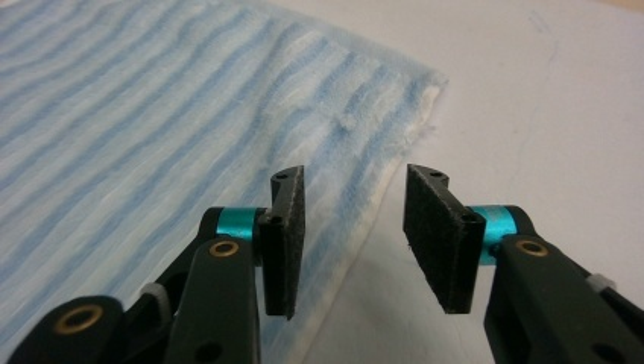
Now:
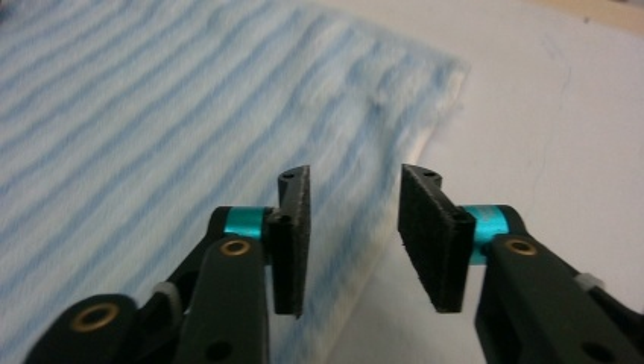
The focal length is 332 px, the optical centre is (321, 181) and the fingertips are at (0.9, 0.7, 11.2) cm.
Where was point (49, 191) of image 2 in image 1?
[36, 190]
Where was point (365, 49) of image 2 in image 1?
[338, 59]
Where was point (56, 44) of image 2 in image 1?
[20, 63]
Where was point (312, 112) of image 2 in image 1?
[277, 124]
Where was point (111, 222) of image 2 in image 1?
[93, 221]
